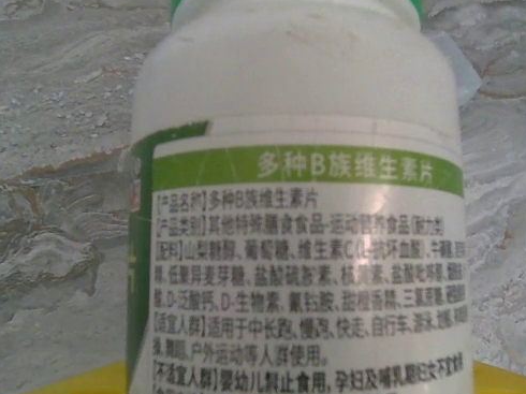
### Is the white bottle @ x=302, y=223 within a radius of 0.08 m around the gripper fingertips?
yes

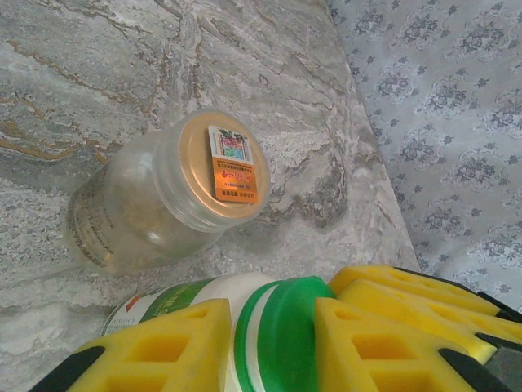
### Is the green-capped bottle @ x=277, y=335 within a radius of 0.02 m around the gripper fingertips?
yes

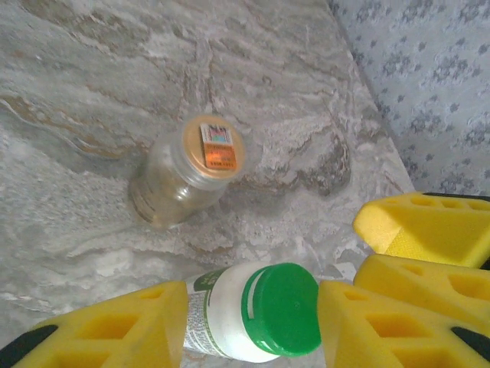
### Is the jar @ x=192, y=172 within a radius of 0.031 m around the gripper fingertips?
no

